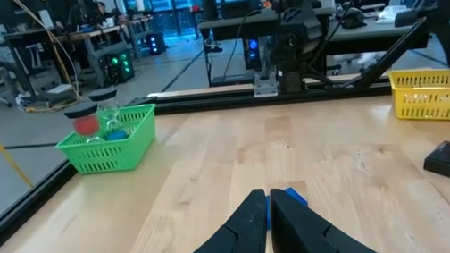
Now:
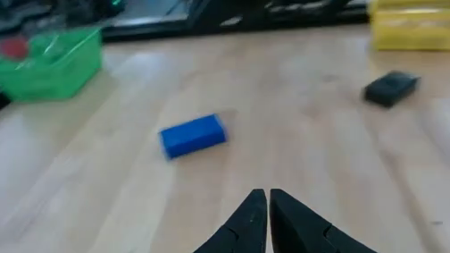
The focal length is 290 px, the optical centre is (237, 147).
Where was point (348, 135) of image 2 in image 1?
[426, 205]
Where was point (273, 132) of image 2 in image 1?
[351, 203]
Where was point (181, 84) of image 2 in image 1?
[240, 155]
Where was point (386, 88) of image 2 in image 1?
[448, 158]
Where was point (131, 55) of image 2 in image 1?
[180, 126]
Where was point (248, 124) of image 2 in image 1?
[322, 195]
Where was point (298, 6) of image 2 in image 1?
[331, 80]
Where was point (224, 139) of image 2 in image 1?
hidden
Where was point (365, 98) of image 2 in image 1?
[424, 168]
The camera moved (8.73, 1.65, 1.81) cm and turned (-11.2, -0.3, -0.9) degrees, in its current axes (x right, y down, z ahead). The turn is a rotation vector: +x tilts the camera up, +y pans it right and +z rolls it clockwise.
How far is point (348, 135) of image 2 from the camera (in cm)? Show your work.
Match in image 1: (426, 205)
Lens distortion: small
Without the rotation = (426, 205) rotated by (11.2, 0.3, 0.9) degrees = (424, 151)
Parallax in x = 424 - 348 = 76 px
Pixels from centre = 424 - 237 = 187 px
Depth = (focal length * move right - pixels from centre * move ahead) / parallax = (290 * 8.73 - 187 * 1.81) / 76 = (2531.7 - 338.47) / 76 = 2193.23 / 76 = 28.9 cm
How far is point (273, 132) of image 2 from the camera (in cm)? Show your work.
Match in image 1: (351, 203)
Lens distortion: small
Without the rotation = (351, 203) rotated by (11.2, 0.3, 0.9) degrees = (350, 147)
Parallax in x = 350 - 273 = 77 px
Pixels from centre = 350 - 237 = 113 px
Depth = (focal length * move right - pixels from centre * move ahead) / parallax = (290 * 8.73 - 113 * 1.81) / 77 = (2531.7 - 204.53) / 77 = 2327.17 / 77 = 30.2 cm
